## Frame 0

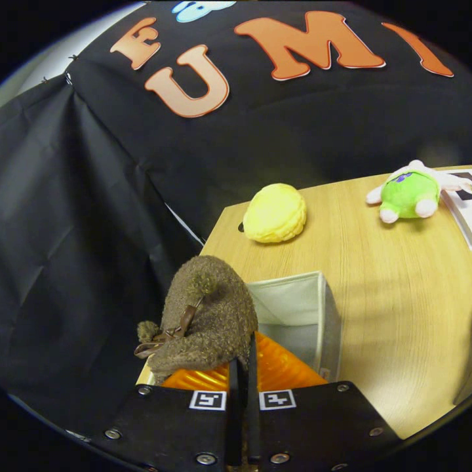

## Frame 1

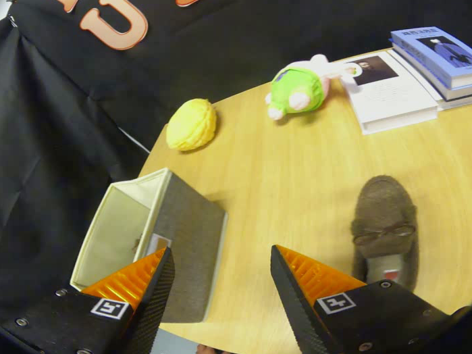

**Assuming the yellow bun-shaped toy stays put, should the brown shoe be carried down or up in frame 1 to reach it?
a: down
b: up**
b

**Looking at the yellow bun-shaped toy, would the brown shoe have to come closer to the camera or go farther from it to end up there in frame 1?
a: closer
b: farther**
b

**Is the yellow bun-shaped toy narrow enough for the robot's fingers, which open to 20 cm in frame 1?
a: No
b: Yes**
b

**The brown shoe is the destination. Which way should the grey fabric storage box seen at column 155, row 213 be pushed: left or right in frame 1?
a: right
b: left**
a

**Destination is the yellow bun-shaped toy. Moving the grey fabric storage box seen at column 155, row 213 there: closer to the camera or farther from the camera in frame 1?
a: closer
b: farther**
b

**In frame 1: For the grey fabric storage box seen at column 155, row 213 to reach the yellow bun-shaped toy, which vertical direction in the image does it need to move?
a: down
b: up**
b

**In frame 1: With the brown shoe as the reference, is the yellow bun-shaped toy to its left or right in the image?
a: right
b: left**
b

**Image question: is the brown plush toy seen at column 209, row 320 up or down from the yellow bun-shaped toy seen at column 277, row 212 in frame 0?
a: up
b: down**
b

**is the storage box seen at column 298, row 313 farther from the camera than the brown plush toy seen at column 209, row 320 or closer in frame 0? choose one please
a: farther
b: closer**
a

